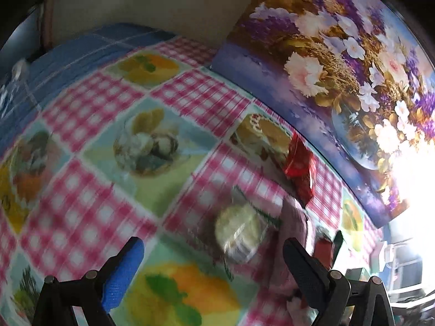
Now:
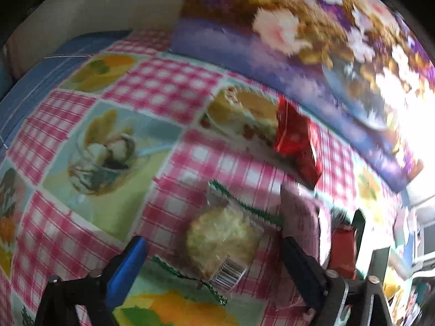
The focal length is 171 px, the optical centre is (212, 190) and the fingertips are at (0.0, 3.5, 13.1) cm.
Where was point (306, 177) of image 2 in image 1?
[301, 197]
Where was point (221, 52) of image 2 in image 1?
[253, 81]
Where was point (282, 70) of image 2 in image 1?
[299, 107]
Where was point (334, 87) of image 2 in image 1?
[337, 129]
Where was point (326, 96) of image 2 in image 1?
[329, 135]
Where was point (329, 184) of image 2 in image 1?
[318, 207]
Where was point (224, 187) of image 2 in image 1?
[242, 192]
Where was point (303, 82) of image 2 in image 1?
[313, 120]
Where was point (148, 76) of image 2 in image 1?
[190, 87]
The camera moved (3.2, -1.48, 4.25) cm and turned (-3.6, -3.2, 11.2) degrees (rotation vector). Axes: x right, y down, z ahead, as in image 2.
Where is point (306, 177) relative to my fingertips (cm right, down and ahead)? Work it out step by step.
Same point in image 1: (301, 197)
Lens distortion: large, but it mostly cancels out here
With the camera's turn undone = (301, 197) rotated by (3.6, 3.2, -11.2) degrees = (312, 167)
Parallax in y = 167 - 177 = -10 px
Pixels from centre = 167 - 190 = -23 px
Depth = (focal length * move down - pixels from centre * move ahead) / parallax = (171 * (-1.48) - (-23) * 4.25) / (-10) = (-253.08 - (-97.75)) / (-10) = -155.33 / (-10) = 15.5 cm
Right of the camera ~ 9.6 cm
Down from the camera ~ -1.4 cm
From the fingertips = (right, down, depth) - fingertips = (9.6, -1.4, 15.5) - (0.0, 3.5, 13.1) = (9.6, -4.9, 2.4) cm
Between the fingers? no
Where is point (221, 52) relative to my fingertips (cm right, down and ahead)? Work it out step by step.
Same point in image 1: (253, 81)
Lens distortion: too large to triangulate
Depth by eye ~ 19.3 cm
Right of the camera ~ 1.4 cm
Down from the camera ~ -20.5 cm
From the fingertips = (right, down, depth) - fingertips = (1.4, -20.5, 19.3) - (0.0, 3.5, 13.1) = (1.4, -24.0, 6.2) cm
Between the fingers? no
